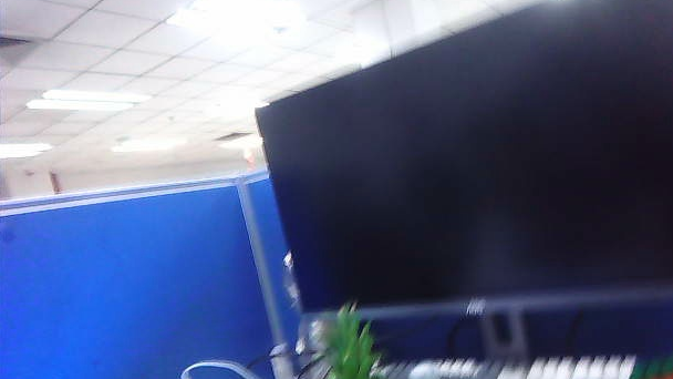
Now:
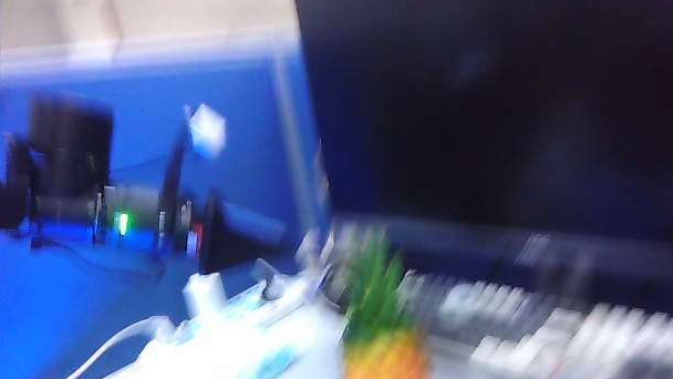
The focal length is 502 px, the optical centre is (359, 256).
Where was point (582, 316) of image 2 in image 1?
[526, 369]
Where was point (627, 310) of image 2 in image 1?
[559, 359]
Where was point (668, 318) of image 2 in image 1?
[591, 359]
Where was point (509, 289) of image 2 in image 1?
[464, 360]
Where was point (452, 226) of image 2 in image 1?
[406, 305]
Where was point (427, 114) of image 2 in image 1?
[374, 217]
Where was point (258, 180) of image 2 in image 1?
[229, 299]
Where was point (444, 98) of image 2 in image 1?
[385, 203]
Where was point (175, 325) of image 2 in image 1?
out of view
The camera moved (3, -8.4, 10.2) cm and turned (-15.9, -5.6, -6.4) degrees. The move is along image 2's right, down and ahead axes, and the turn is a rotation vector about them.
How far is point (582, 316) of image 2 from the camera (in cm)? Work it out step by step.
Match in image 1: (526, 369)
Lens distortion: small
With the camera's turn undone = (526, 369) rotated by (15.9, 5.6, 6.4) degrees = (571, 250)
Parallax in y = 250 − 316 = -66 px
Pixels from centre = 250 − 256 = -6 px
Depth = (focal length × move down − pixels from centre × move ahead) ÷ parallax = (502 × (-8.4) − (-6) × 10.2) ÷ (-66) = (-4216.8 − (-61.2)) ÷ (-66) = -4155.6 ÷ (-66) = 63.0 cm
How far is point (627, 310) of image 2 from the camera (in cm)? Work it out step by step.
Match in image 1: (559, 359)
Lens distortion: small
With the camera's turn undone = (559, 359) rotated by (15.9, 5.6, 6.4) degrees = (607, 245)
Parallax in y = 245 − 310 = -65 px
Pixels from centre = 245 − 256 = -11 px
Depth = (focal length × move down − pixels from centre × move ahead) ÷ parallax = (502 × (-8.4) − (-11) × 10.2) ÷ (-65) = (-4216.8 − (-112.2)) ÷ (-65) = -4104.6 ÷ (-65) = 63.1 cm
